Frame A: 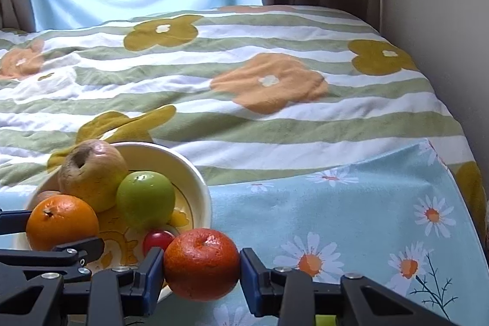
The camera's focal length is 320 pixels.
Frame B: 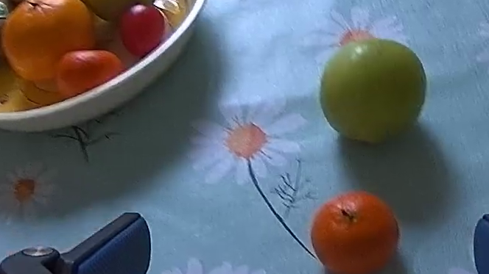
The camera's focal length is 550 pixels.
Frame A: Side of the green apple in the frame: left.
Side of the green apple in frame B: right.
